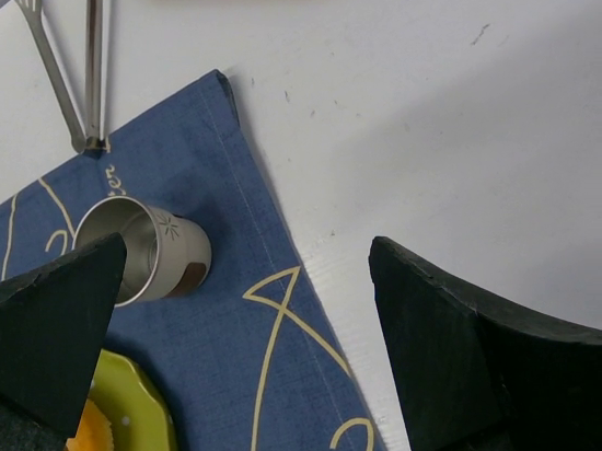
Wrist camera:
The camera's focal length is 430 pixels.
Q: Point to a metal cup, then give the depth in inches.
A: [145, 250], 13.7 inches
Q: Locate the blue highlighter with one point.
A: No blue highlighter in view
